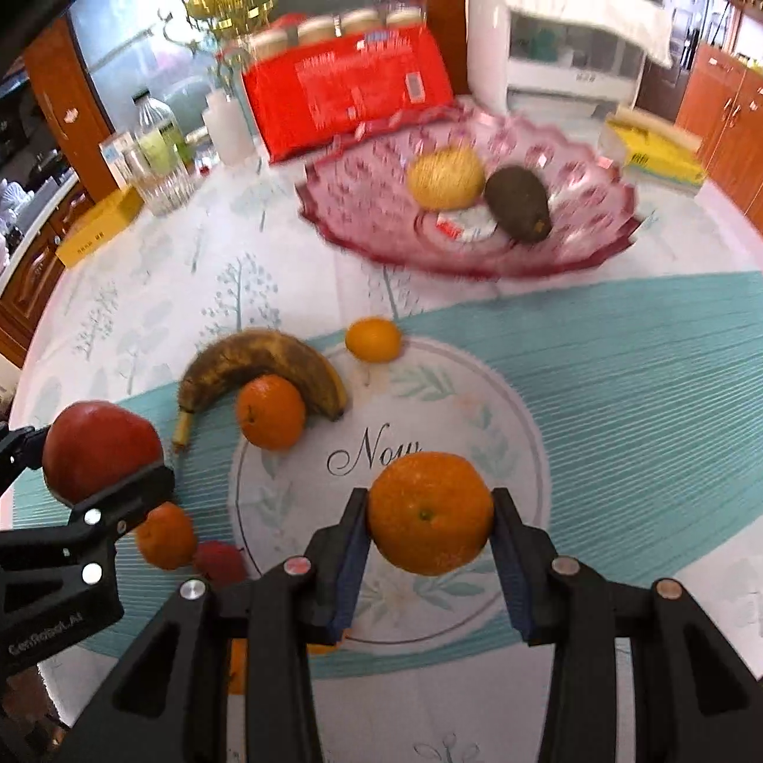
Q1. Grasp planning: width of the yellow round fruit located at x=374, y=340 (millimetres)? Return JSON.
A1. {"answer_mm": 37}

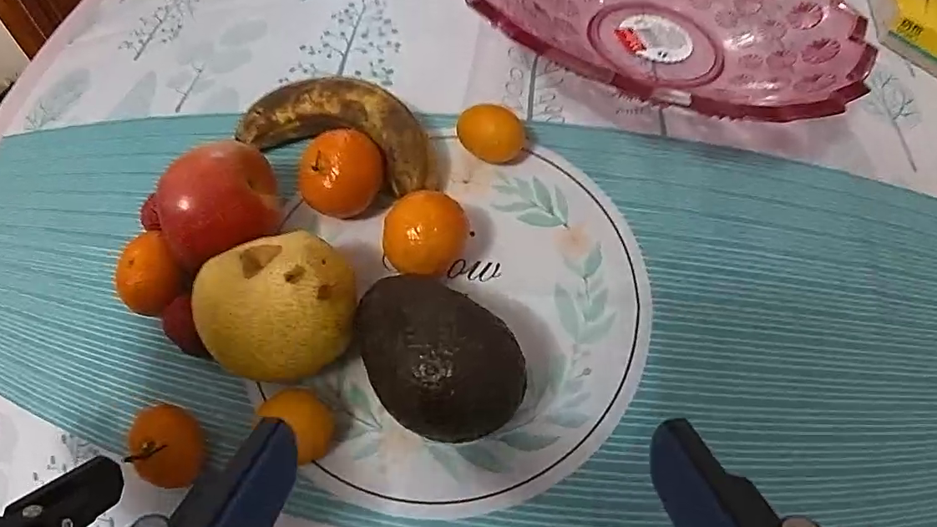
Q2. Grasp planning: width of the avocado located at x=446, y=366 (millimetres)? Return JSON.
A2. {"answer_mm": 74}

